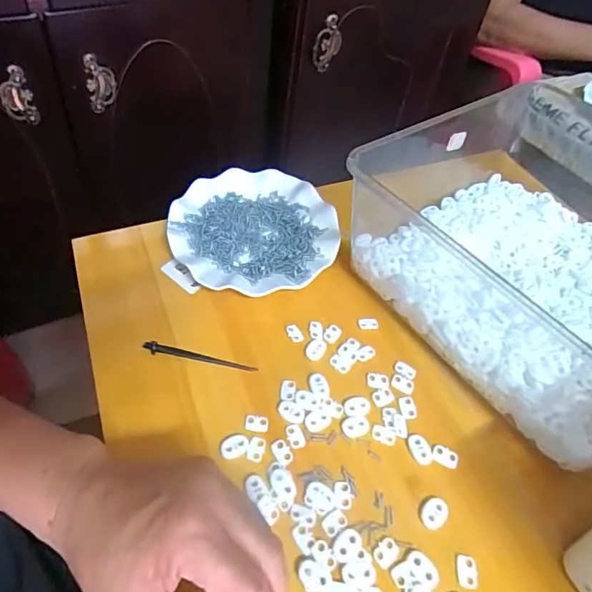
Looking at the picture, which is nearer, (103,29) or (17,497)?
(17,497)

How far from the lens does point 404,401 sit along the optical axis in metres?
0.442

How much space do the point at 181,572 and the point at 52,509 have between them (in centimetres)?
8.4

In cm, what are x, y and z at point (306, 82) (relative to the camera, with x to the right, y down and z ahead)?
(1.6, -36.6, 78.5)

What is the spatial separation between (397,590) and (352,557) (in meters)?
0.033

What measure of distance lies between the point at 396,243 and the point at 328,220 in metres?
0.077

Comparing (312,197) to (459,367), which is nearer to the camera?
(459,367)

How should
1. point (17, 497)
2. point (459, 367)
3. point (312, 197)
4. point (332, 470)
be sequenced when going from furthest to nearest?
point (312, 197) > point (459, 367) > point (332, 470) > point (17, 497)

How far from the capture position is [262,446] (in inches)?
15.81

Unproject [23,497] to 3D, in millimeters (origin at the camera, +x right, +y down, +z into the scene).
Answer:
(-156, 112, 279)

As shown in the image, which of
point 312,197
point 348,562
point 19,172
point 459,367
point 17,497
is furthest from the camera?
point 19,172

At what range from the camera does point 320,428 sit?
0.416 metres

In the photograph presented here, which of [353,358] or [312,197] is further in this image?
[312,197]

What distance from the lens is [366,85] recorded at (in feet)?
2.640

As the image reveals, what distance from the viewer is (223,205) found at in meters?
0.549

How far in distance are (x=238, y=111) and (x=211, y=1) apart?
0.597ft

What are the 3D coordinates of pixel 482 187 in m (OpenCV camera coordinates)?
(0.220, -0.135, 0.589)

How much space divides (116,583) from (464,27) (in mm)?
894

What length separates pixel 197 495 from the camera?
266 millimetres

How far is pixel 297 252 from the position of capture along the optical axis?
0.513m

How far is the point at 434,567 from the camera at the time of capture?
1.208 ft

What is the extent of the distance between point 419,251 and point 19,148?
575mm

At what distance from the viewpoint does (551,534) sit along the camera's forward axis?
393mm
